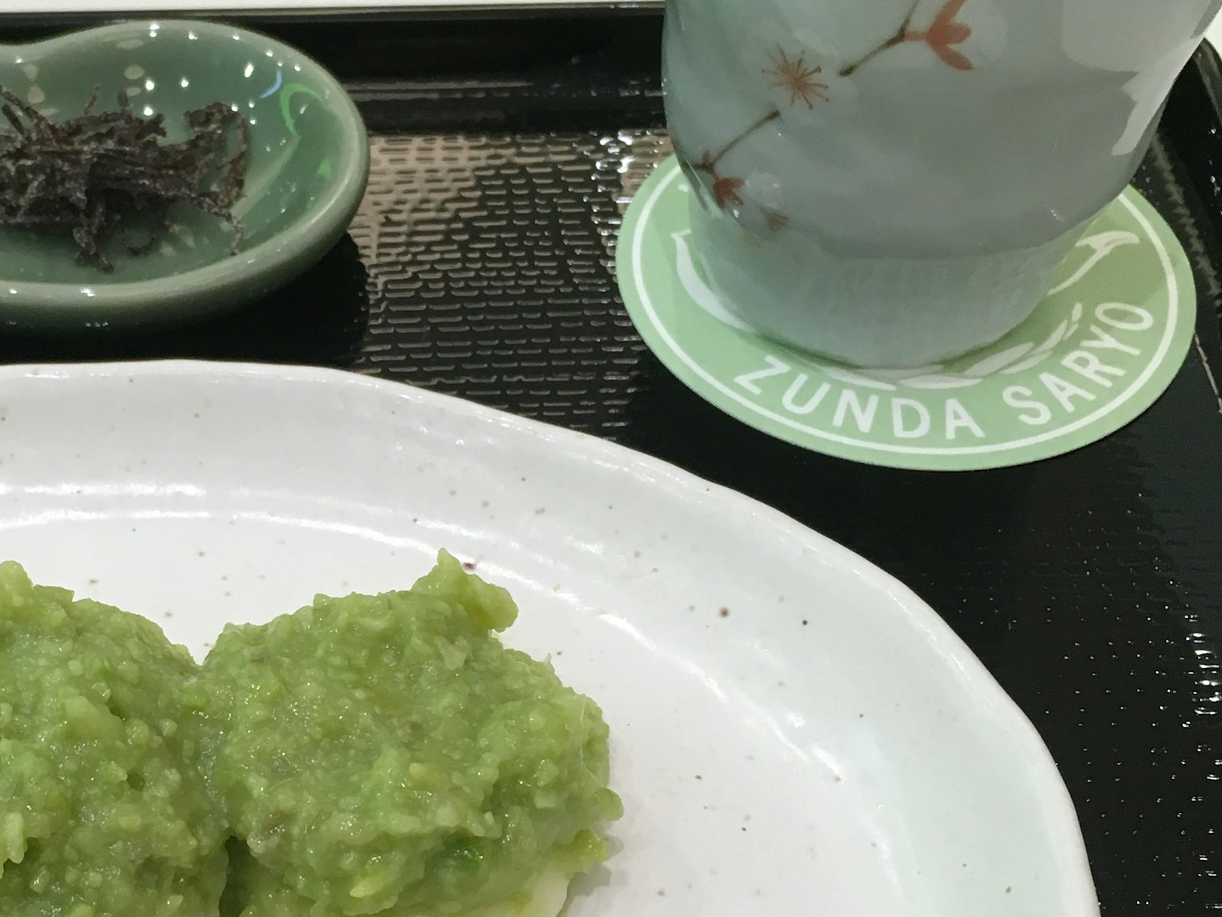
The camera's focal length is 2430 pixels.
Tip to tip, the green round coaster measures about 3.3 in.
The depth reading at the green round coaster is 14.5 in.
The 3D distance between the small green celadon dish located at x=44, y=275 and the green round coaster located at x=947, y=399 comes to 5.5 in.
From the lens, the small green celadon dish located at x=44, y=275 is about 14.9 in away.
